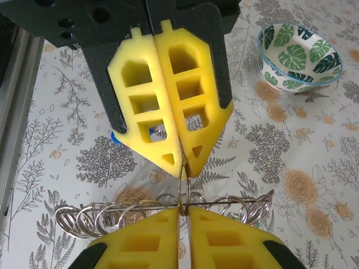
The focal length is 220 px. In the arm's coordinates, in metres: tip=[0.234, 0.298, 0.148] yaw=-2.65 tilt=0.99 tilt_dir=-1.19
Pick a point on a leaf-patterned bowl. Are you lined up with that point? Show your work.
Leaf-patterned bowl: at (291, 83)
Going straight down, the gripper lands at: (158, 244)
Error right in the picture ~ 0.162 m
Error up in the picture ~ 0.184 m
Picture right, in the arm's axes = (cos(yaw), sin(yaw)) = (cos(-2.65), sin(-2.65)) = (-0.882, -0.472)
Picture up, in the arm's axes = (-sin(yaw), cos(yaw)) = (0.472, -0.882)
Move = error right * picture right + error up * picture up = 0.162 * (-0.882, -0.472) + 0.184 * (0.472, -0.882) = (-0.056, -0.239) m
New position = tip + move = (0.234, 0.298) + (-0.056, -0.239) = (0.178, 0.059) m
Distance to move = sqrt((-0.056)**2 + (-0.239)**2) = 0.245 m
Lined up (within 0.02 m)? 0.245 >= 0.02, so no
